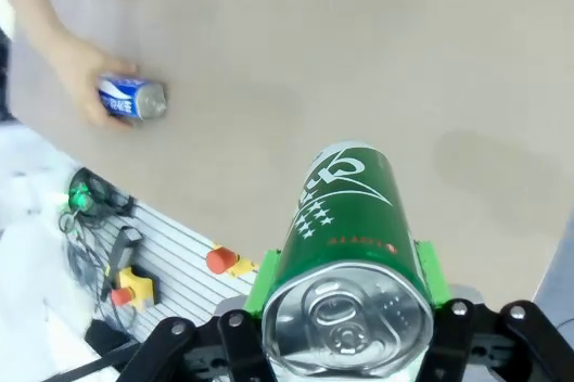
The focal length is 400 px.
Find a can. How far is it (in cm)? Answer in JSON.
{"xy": [347, 313], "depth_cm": 9.3}
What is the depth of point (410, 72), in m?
0.36
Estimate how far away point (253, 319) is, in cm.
9.7
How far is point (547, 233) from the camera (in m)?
0.31
